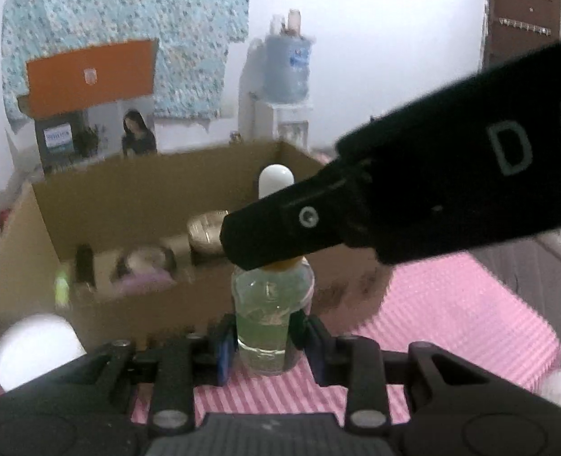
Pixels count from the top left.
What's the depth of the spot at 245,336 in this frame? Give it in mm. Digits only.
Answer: 123
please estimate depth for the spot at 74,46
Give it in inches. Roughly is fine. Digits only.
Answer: 52
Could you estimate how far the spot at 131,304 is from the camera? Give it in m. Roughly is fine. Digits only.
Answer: 0.17
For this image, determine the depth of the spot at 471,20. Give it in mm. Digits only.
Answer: 2178
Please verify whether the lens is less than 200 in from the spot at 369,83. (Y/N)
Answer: Y
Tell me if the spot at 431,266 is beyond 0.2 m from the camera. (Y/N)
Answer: Y
